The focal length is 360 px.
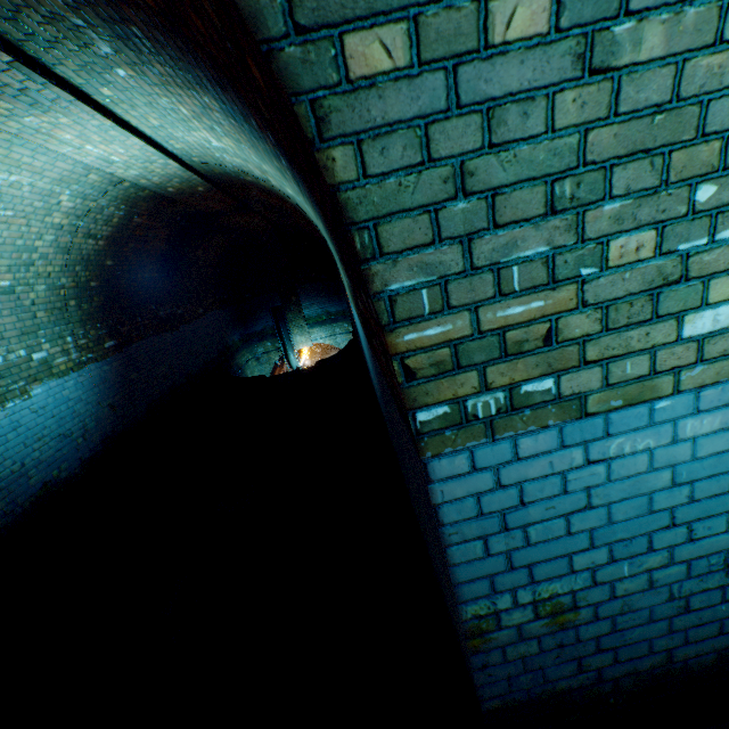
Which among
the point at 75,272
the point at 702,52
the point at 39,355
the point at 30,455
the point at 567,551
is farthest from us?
the point at 75,272

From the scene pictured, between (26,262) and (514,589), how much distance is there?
21.8ft

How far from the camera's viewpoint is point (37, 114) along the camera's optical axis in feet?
10.3

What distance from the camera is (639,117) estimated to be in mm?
890

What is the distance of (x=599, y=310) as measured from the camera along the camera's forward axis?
3.52 ft

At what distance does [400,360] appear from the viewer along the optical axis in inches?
41.8

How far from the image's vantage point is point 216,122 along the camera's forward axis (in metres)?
3.23

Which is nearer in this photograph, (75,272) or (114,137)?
(114,137)

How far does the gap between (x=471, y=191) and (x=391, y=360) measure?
49 cm

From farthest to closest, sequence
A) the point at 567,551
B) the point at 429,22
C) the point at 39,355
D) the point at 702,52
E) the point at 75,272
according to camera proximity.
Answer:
the point at 75,272 > the point at 39,355 > the point at 567,551 > the point at 702,52 > the point at 429,22

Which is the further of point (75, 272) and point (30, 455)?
point (75, 272)

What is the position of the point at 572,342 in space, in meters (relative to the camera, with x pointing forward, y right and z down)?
(1.10, 0.63, -0.07)

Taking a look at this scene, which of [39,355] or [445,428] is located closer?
[445,428]

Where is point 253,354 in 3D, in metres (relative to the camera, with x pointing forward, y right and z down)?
(15.81, -4.82, -0.42)

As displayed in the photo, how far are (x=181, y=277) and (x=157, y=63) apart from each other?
8.73m

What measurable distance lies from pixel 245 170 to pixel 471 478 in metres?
5.65

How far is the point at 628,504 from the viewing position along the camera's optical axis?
131cm

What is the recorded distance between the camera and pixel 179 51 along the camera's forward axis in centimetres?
193

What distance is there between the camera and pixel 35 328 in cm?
523

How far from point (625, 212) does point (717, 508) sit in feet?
3.90

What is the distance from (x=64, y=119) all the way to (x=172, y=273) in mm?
6705

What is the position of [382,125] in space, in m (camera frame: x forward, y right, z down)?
(0.83, 0.04, -0.54)

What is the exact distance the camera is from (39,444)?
4.92 metres
